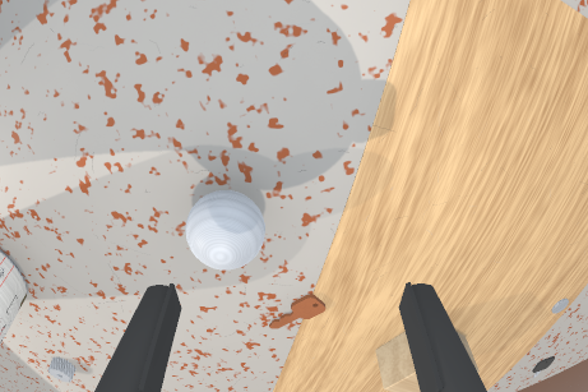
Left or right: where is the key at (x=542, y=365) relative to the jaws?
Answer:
right
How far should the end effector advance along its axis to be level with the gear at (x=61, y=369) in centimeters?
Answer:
7.5 centimetres
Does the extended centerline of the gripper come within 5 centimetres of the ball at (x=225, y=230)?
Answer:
yes
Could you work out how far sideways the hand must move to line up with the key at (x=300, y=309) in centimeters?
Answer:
0.8 centimetres right
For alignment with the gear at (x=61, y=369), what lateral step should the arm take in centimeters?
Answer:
22.5 centimetres left
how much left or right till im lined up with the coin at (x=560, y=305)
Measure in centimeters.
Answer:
26.0 centimetres right
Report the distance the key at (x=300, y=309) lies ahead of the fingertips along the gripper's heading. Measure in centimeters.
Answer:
9.0 centimetres
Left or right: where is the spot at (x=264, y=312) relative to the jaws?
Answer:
left
